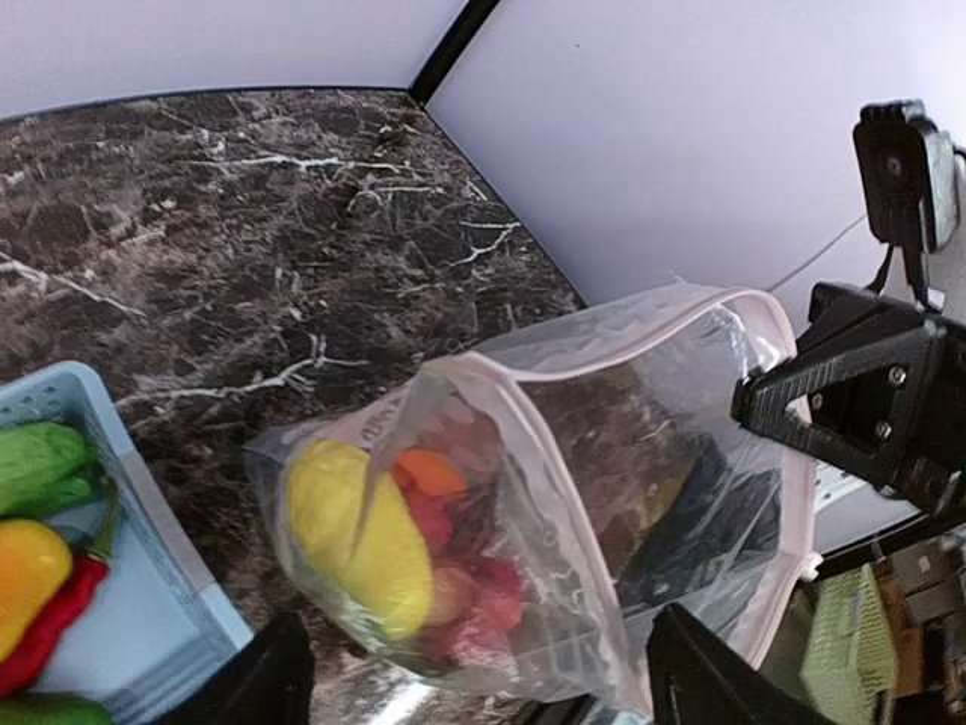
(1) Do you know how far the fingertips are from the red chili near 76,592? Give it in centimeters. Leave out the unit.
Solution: 26.9
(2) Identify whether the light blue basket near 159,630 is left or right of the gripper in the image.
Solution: left
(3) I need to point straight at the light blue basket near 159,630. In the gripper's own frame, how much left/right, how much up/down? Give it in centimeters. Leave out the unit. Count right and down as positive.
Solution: (-19.2, 16.1)
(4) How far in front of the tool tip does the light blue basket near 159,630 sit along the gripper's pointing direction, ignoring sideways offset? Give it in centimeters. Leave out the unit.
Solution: 9.6
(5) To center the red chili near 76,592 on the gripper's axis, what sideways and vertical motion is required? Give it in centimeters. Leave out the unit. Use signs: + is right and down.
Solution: (-22.7, 11.9)
